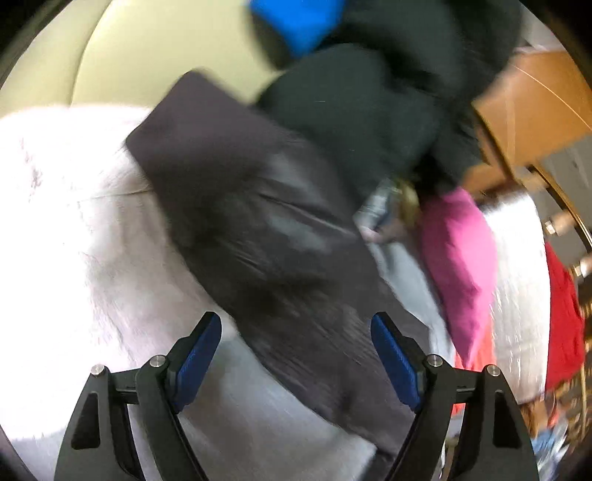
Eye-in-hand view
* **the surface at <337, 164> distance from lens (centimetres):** 18.8
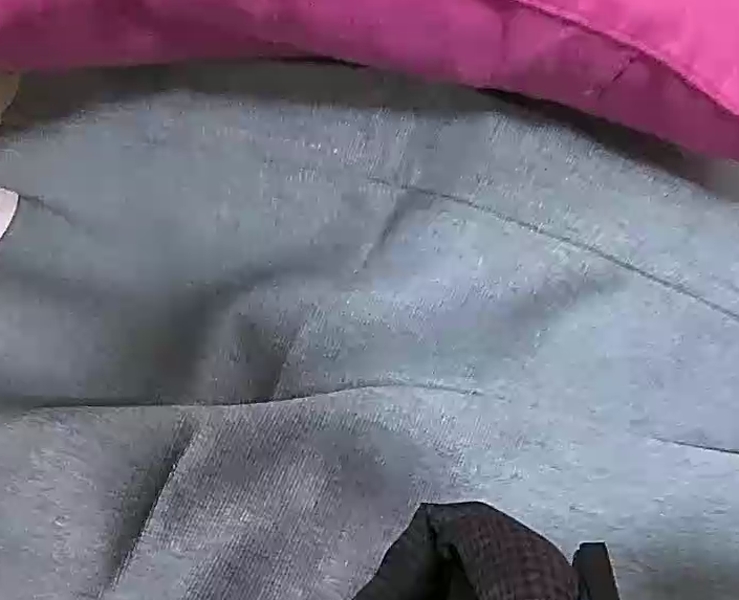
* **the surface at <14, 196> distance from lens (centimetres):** 28.7
